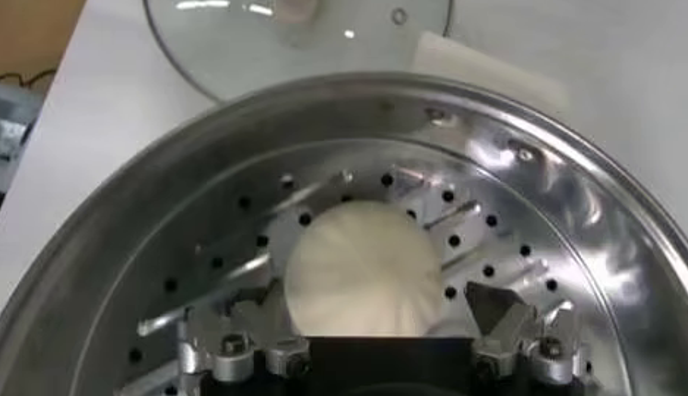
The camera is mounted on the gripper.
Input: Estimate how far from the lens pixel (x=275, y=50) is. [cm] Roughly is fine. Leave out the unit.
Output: 42
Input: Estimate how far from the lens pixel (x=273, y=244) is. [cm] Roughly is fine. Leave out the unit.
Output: 26
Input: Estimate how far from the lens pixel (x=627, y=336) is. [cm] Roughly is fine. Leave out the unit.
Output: 22
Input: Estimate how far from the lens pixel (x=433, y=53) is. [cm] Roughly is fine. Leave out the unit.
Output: 23
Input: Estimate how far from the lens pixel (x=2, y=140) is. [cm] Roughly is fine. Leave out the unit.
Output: 92
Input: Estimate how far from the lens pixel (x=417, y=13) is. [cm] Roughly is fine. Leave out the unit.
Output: 44
